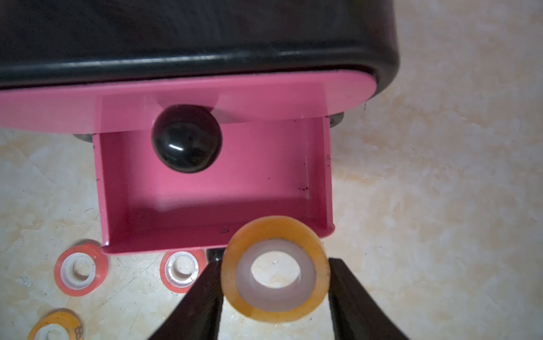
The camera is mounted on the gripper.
When point (482, 199) and point (228, 219) are compared by distance to the camera, the closer is point (228, 219).
Of the open pink drawer at (206, 188) and point (75, 178), nearest the camera position is the open pink drawer at (206, 188).
Between the open pink drawer at (206, 188) and point (99, 225), the distance is 17.3 centimetres.
The camera sees point (495, 128) at a depth of 26.6 centimetres.
The z-distance from the camera to point (99, 225) is 23.6 centimetres.
Between point (133, 55) and point (134, 307), the one that lies farther from the camera is point (134, 307).
A straight line from point (482, 199) to point (495, 128) would be 9.5 centimetres long.
